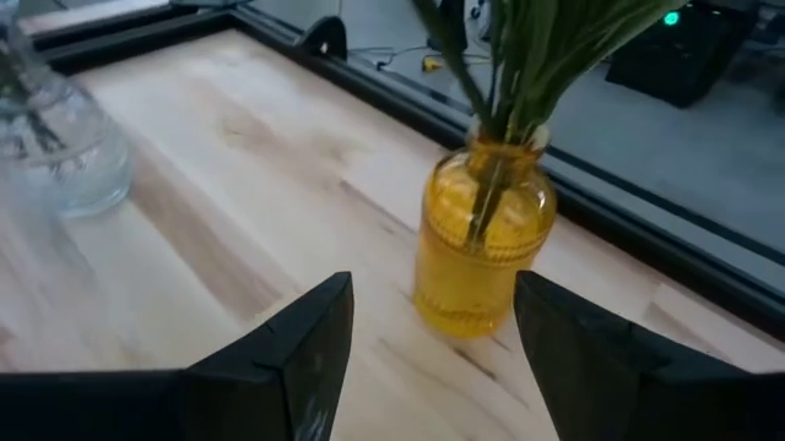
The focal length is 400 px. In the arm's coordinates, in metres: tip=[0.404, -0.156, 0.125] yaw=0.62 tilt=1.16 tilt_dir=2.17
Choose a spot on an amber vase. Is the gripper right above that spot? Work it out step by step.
Amber vase: at (488, 200)
Where the gripper would land: (409, 440)
Gap right in the picture ≈ 0.030 m
Gap up in the picture ≈ 0.064 m
Picture right, in the arm's axes = (cos(yaw), sin(yaw)) = (cos(0.62), sin(0.62)) = (0.814, 0.581)
Picture up, in the arm's axes = (-sin(yaw), cos(yaw)) = (-0.581, 0.814)
Move = gap right × picture right + gap up × picture up = 0.030 × (0.814, 0.581) + 0.064 × (-0.581, 0.814) = (-0.013, 0.070) m
Goal = tip + move = (0.404, -0.156) + (-0.013, 0.070) = (0.391, -0.086) m
Length of the move = √((-0.013)² + 0.070²) = 0.071 m
Lined up (within 0.02 m)? 0.071 ≥ 0.02, so no
